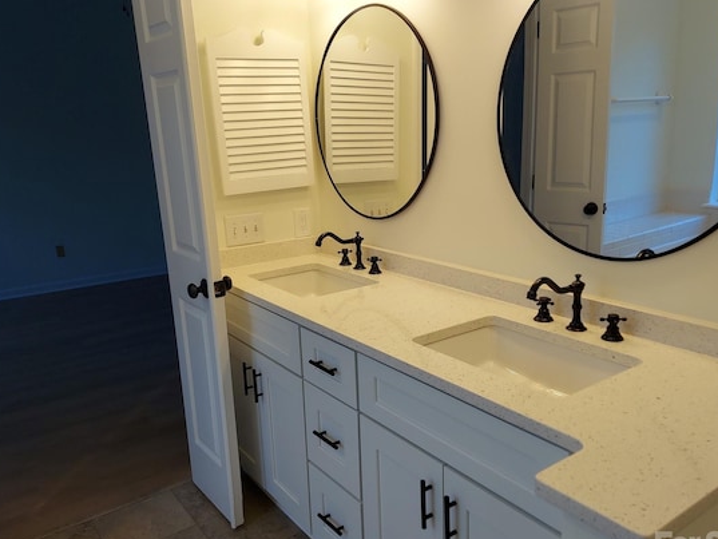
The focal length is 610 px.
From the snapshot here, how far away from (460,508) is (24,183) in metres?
5.40

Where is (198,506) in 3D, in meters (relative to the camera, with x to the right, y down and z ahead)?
(-0.63, 0.93, 2.38)

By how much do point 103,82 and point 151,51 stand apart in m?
4.23

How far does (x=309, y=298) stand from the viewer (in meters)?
2.01

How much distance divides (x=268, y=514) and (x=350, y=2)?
1969 millimetres

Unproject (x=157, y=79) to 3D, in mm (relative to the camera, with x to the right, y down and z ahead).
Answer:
(-671, -630, 2048)

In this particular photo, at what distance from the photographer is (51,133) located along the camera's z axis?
5575 mm

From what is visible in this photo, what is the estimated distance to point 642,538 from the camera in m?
0.82

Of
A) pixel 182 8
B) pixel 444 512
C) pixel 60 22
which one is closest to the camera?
pixel 444 512

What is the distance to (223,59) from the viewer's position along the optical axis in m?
2.31

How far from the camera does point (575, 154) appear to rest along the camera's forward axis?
1648 mm

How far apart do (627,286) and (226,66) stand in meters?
1.62

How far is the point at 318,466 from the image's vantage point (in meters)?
1.93

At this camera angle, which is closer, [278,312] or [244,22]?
[278,312]

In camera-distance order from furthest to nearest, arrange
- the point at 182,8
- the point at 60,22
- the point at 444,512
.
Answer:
the point at 60,22, the point at 182,8, the point at 444,512

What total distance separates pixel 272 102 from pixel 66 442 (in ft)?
6.23

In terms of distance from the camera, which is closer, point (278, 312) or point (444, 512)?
point (444, 512)

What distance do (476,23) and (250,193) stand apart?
1098 mm

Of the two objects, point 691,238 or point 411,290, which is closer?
point 691,238

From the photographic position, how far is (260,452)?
2.31 m

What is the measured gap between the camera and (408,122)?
2171mm

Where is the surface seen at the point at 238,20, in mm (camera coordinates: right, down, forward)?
(-461, -953, 2369)

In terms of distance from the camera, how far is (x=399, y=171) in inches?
88.9
